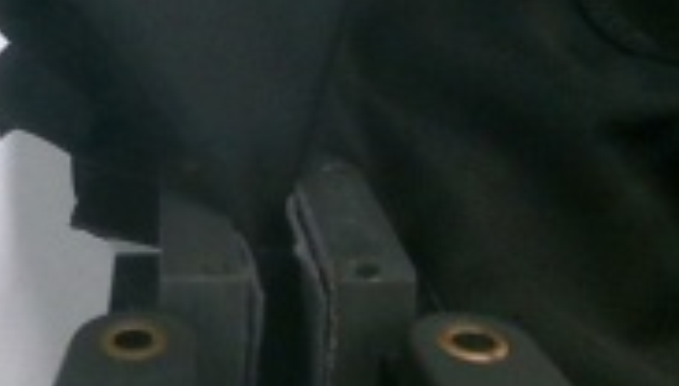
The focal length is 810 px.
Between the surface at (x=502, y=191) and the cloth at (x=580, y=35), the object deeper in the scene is the cloth at (x=580, y=35).
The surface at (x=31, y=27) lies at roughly 0.10 m from the camera.
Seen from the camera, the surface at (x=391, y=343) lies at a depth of 0.08 m.
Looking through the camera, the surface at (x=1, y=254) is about 0.15 m away.
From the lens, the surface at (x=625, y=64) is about 0.17 m away.
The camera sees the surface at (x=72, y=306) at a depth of 0.15 m.
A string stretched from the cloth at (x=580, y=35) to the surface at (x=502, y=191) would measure 0.05 m.
